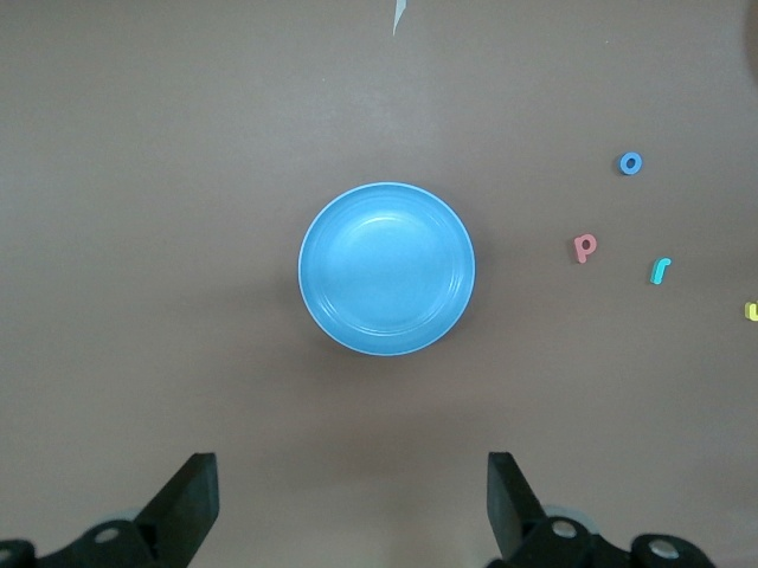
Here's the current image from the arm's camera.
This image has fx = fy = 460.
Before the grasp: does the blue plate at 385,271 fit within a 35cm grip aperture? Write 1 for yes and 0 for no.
1

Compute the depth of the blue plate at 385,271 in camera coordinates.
About 53.1cm.

